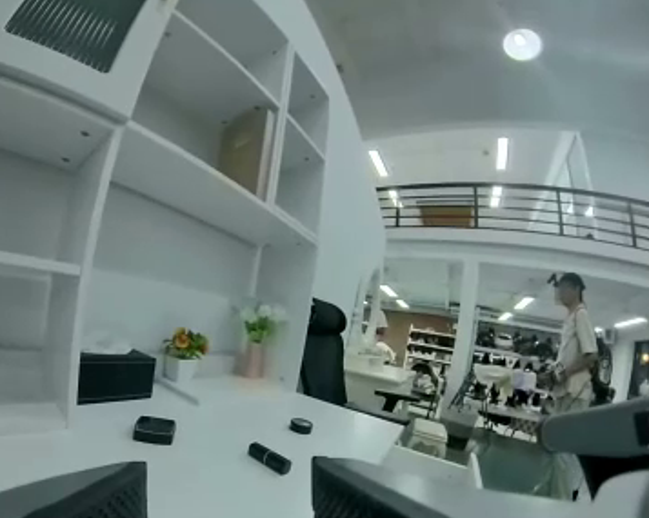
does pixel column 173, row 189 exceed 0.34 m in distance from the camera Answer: Yep.
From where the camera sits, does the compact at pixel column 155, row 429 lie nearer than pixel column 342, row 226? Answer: Yep.
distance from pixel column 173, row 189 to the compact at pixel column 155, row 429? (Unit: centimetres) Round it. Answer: 54
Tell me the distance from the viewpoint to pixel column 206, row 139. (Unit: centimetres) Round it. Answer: 81
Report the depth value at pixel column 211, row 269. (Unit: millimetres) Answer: 836
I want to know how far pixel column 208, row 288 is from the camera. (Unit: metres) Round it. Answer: 0.82
